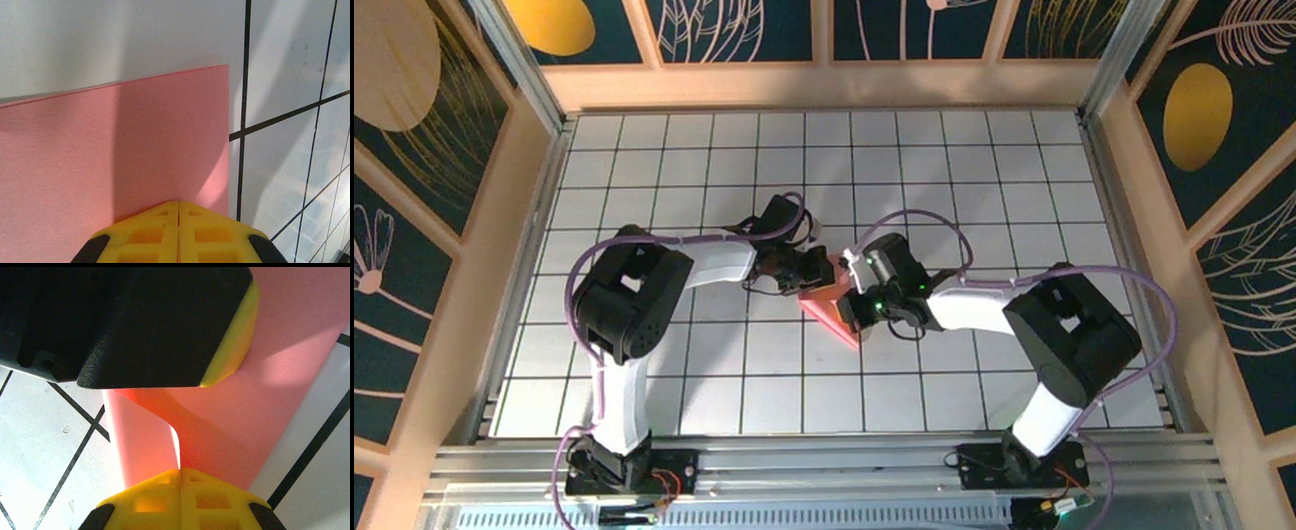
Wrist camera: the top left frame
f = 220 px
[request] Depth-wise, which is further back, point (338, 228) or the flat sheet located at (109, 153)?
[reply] point (338, 228)
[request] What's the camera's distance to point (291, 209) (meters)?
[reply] 0.181 meters
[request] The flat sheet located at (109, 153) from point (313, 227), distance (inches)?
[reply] 10.3 inches
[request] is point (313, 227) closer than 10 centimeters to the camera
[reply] no
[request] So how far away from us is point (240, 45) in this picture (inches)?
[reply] 3.8 inches
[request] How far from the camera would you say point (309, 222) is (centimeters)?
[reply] 22.2 centimeters
